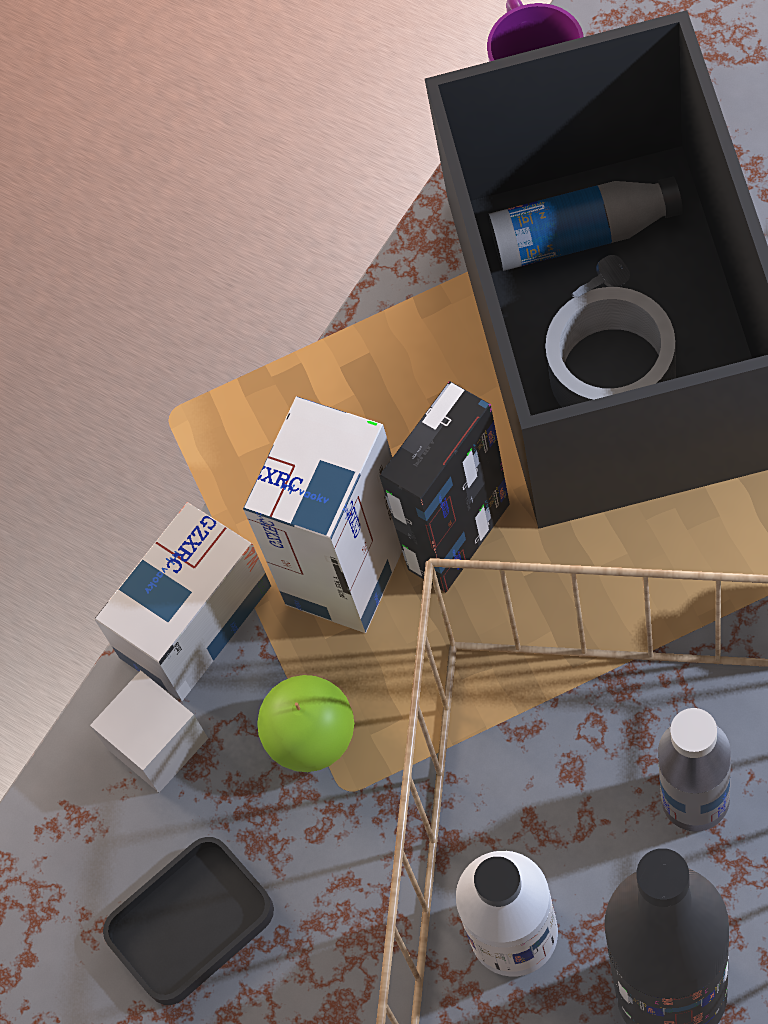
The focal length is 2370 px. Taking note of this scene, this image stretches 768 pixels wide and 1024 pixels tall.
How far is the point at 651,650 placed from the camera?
5.594 ft

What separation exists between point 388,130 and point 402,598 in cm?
140.0

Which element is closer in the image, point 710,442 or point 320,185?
point 710,442

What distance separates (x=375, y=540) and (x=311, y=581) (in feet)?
0.179

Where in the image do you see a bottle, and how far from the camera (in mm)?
[668, 944], 1412 mm

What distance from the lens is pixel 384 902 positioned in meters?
1.675

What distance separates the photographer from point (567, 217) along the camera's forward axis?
1.829 m

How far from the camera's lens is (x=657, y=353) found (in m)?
1.821

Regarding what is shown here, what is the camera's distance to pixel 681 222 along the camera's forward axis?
1866mm

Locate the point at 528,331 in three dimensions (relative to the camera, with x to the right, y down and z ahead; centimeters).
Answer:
(11.2, -14.0, 184.3)

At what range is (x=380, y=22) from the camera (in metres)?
3.123

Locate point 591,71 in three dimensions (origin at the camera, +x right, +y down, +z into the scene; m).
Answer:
(0.155, -0.330, 1.775)

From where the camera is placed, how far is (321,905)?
1680 millimetres

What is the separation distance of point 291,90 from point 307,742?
62.84 inches

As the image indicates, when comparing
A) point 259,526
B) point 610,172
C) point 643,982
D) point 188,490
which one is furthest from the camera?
point 188,490

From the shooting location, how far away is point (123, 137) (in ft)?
10.172

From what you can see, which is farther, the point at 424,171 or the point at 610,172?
the point at 424,171

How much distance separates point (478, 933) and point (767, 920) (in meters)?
0.218
